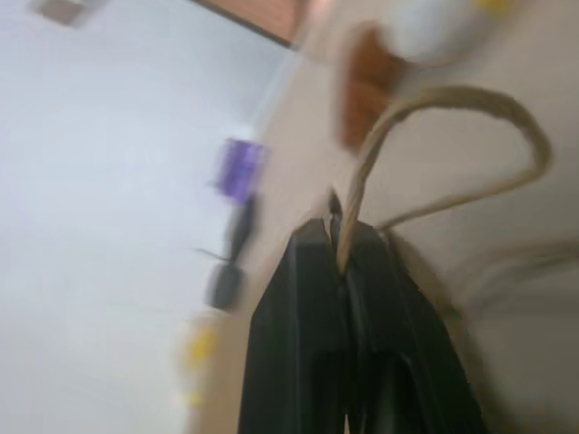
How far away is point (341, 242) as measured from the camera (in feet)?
0.24

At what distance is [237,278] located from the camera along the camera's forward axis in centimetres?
56.8

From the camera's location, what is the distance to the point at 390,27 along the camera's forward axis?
0.25m

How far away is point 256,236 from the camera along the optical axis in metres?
0.60

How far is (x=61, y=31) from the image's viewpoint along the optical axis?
89.6 cm

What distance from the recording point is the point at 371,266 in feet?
0.22

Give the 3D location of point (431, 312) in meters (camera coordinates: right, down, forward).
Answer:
(0.024, 0.016, 0.065)

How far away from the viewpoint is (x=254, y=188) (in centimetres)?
72.4

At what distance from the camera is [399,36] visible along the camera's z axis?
241 millimetres

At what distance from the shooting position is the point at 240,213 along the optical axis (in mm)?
673
